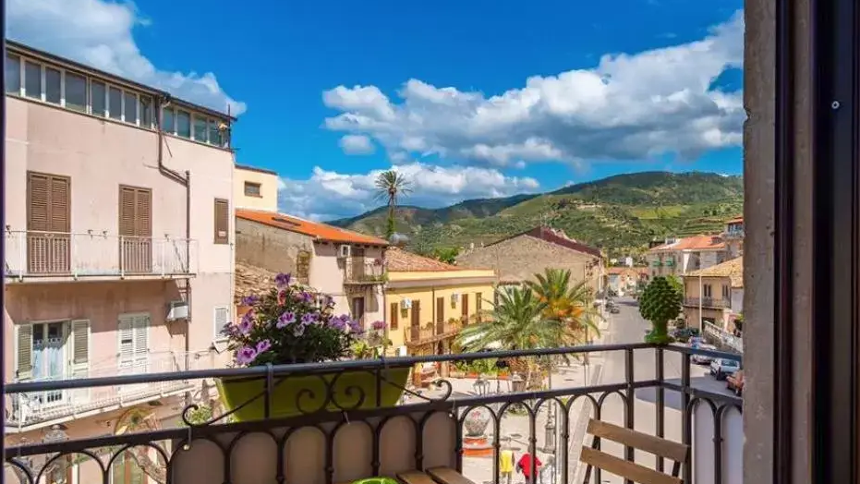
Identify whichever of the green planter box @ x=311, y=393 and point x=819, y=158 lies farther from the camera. green planter box @ x=311, y=393
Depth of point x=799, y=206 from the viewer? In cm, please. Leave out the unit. 138
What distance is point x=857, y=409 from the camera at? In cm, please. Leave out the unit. 132
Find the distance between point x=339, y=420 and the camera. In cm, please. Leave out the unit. 188
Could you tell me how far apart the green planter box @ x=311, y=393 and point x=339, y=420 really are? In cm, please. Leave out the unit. 10
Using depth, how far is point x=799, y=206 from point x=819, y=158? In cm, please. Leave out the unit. 9
